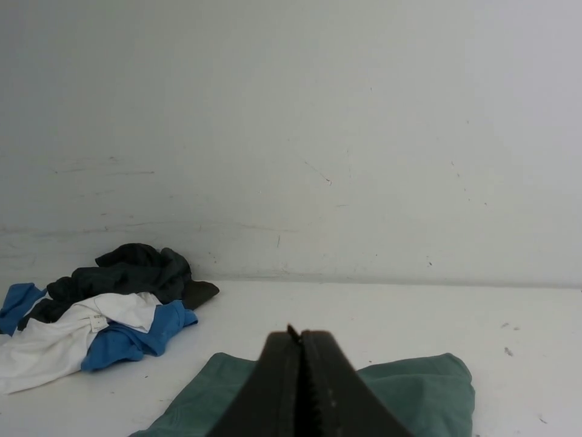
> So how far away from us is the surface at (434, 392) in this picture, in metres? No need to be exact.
0.55 m
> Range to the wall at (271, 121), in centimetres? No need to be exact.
89 cm
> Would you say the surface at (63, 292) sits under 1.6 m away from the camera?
Yes
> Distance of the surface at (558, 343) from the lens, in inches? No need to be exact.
27 in
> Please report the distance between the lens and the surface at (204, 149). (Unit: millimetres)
961 mm
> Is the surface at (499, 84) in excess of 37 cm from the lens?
Yes
